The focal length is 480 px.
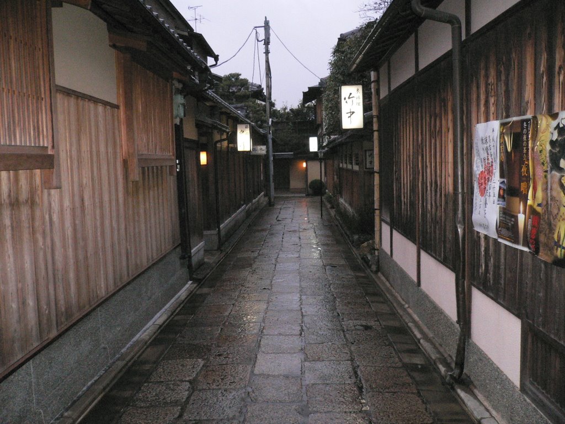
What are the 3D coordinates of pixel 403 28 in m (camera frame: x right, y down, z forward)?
(2.47, -3.73, 9.88)

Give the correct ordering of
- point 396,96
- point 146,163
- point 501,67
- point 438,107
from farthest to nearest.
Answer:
point 396,96, point 146,163, point 438,107, point 501,67

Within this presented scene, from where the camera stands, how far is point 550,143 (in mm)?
4387

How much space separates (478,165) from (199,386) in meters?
5.11

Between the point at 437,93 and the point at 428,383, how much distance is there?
4771mm

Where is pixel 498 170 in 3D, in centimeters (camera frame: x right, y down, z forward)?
(254, -49, 568)

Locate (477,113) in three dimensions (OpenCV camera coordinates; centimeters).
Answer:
(261, -132, 647)

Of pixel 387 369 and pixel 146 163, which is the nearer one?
pixel 387 369

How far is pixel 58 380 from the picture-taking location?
629 centimetres

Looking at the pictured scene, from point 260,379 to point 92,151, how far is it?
4.45 m

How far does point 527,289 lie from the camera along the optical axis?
16.9 feet

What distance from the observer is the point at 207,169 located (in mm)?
18969

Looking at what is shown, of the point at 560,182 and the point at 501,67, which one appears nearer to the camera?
the point at 560,182

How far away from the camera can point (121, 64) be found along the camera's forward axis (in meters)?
8.81

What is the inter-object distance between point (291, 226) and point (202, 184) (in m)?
8.14

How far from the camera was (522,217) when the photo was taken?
505cm

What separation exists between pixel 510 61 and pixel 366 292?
8.09 m

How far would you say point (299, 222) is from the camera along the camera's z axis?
27.5 metres

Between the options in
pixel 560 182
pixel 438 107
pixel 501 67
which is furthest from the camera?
pixel 438 107

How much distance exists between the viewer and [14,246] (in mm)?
5395

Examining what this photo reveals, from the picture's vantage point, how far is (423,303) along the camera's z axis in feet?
31.8

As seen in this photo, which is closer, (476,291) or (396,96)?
(476,291)

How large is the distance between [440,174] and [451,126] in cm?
102
